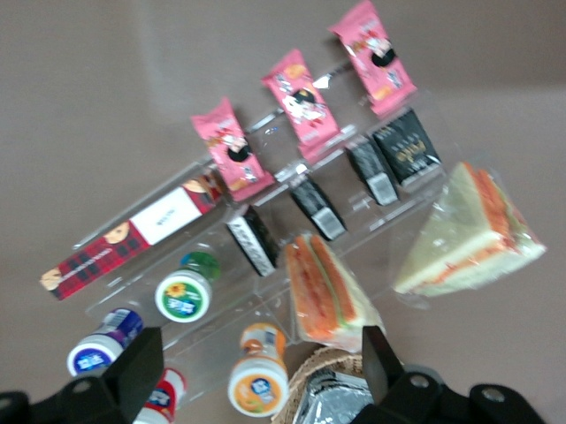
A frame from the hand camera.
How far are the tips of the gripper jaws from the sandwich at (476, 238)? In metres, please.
0.200 m
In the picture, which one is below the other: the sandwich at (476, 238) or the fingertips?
the fingertips
